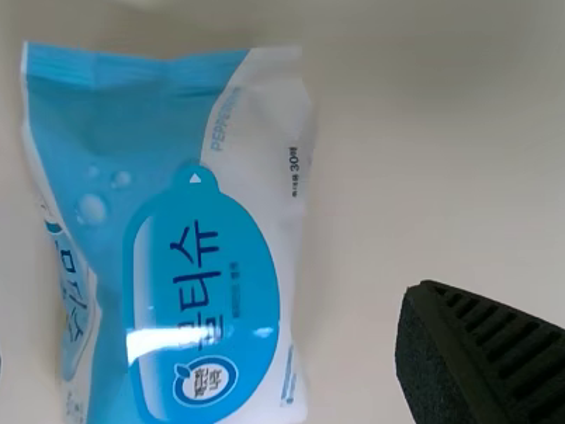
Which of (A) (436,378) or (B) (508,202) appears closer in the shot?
(A) (436,378)

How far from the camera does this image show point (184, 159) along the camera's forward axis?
13.9 cm

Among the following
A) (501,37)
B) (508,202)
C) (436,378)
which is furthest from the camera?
(508,202)

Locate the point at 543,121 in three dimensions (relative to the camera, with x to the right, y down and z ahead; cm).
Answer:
(12.3, -4.2, 27.4)

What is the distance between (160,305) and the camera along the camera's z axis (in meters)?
0.141

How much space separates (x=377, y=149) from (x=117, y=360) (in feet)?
0.456

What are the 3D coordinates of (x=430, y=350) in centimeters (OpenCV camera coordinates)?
(2.6, 2.5, 9.8)

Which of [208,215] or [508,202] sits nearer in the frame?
[208,215]

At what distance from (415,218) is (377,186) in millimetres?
27

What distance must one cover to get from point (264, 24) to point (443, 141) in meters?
0.097

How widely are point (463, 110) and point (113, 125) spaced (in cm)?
16.5

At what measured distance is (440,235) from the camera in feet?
0.857

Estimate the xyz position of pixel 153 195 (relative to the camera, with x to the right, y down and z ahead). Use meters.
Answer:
(-0.032, -0.004, 0.136)

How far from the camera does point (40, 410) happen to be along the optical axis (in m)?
0.193

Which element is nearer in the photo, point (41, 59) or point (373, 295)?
point (41, 59)

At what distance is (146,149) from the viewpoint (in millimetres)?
137

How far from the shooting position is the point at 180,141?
0.460 ft

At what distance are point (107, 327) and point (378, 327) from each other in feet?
0.488

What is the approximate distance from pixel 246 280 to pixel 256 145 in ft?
0.120

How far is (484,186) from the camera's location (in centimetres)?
26.6

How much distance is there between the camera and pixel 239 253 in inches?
5.79

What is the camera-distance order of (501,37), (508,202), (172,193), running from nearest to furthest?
(172,193), (501,37), (508,202)

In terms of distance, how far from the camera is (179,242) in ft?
0.458
